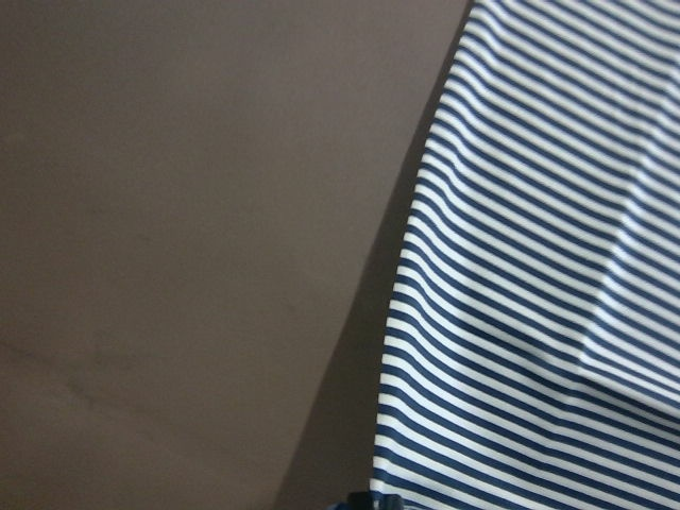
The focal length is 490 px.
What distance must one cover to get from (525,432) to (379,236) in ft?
0.313

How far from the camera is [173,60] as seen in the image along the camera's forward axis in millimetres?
195

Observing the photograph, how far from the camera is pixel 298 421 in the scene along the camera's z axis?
0.623ft

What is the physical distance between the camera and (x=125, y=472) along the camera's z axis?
0.187m

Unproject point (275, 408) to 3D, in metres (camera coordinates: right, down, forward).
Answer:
(-0.025, 0.058, 0.190)

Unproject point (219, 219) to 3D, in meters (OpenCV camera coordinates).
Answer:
(-0.047, -0.015, 0.193)

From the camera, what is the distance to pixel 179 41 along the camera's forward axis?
19.5 centimetres

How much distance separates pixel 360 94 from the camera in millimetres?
196

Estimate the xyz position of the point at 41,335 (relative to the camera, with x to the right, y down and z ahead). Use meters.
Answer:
(-0.114, 0.030, 0.189)

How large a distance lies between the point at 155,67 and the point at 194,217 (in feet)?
0.202

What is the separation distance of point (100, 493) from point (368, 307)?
4.87 inches

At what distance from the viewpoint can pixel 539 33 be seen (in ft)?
0.657

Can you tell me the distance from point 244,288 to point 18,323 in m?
0.087

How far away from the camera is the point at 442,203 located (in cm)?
19.4

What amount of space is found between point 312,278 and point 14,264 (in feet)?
0.377

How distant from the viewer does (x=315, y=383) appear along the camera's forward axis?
19.1 centimetres

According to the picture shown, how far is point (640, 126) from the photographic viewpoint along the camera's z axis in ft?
0.654

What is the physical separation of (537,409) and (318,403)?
0.282ft
